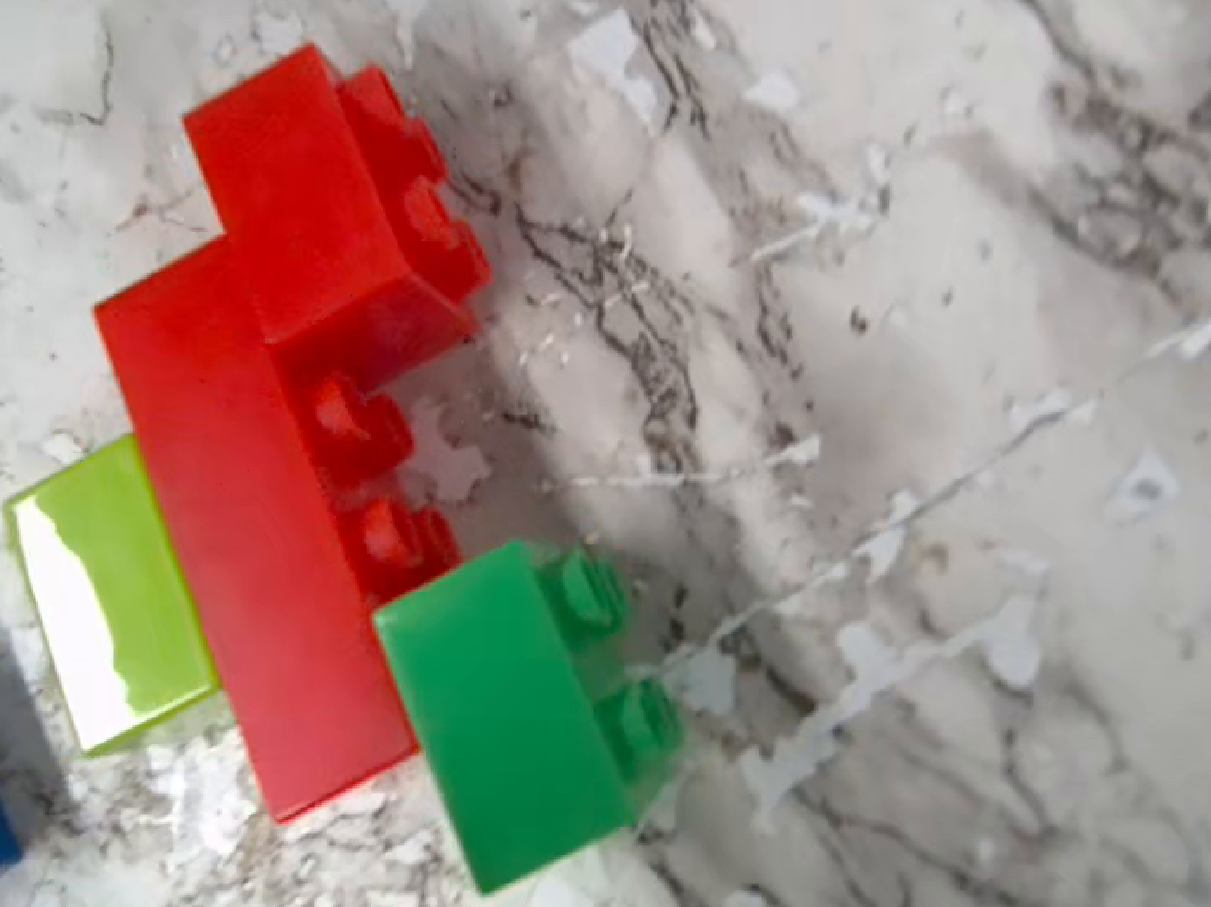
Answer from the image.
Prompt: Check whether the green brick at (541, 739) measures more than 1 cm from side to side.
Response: yes

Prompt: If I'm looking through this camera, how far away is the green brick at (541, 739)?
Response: Close to 12 cm.

